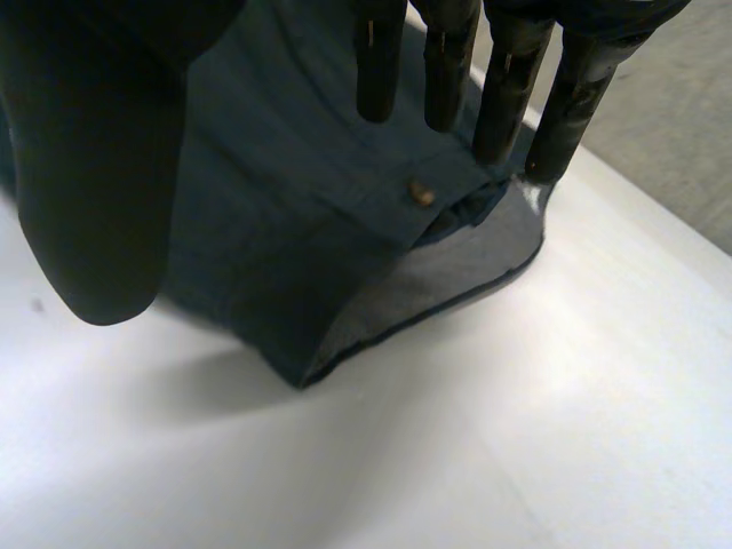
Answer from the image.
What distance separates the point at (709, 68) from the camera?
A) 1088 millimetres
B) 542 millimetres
B) 542 millimetres
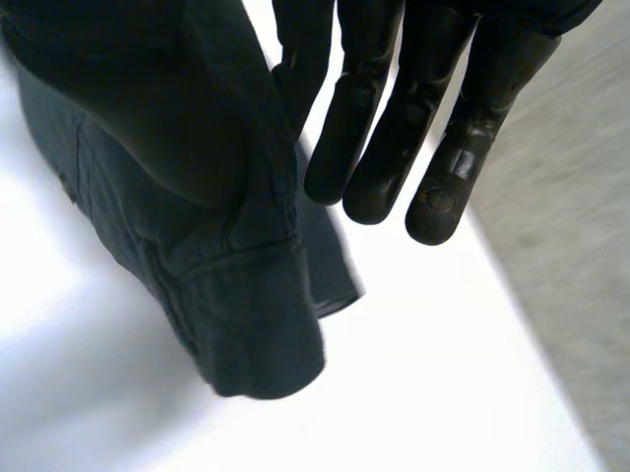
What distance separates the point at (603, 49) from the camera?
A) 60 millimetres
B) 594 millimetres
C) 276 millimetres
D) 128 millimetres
B) 594 millimetres
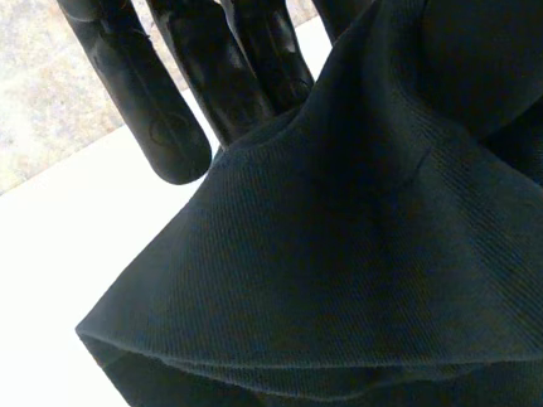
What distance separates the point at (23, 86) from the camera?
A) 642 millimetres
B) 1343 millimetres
A) 642 millimetres
